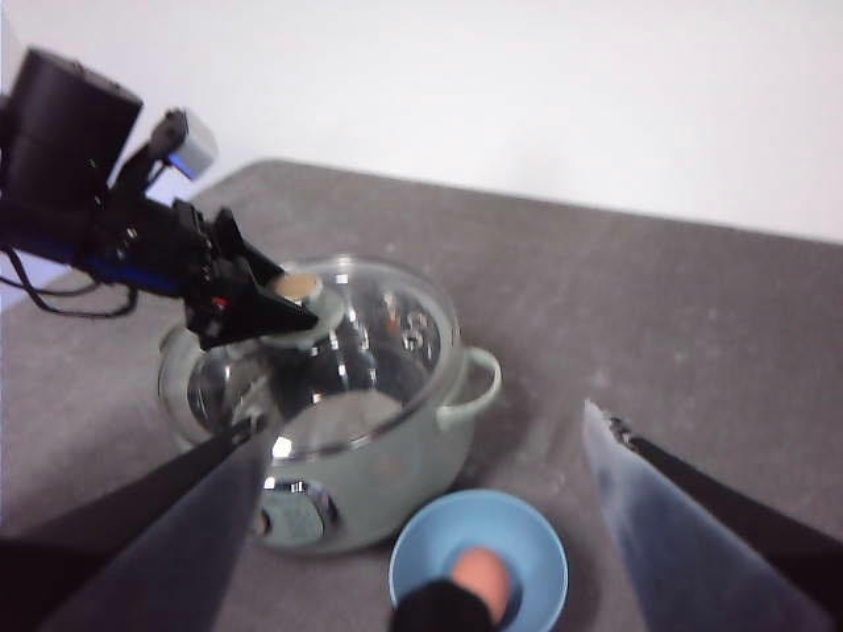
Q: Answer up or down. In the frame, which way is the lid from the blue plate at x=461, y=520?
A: up
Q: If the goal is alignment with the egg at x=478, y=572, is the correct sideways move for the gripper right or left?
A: right
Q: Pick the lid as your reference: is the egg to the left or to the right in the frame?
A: right
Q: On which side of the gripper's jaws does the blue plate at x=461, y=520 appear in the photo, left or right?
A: right
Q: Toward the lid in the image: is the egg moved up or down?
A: up
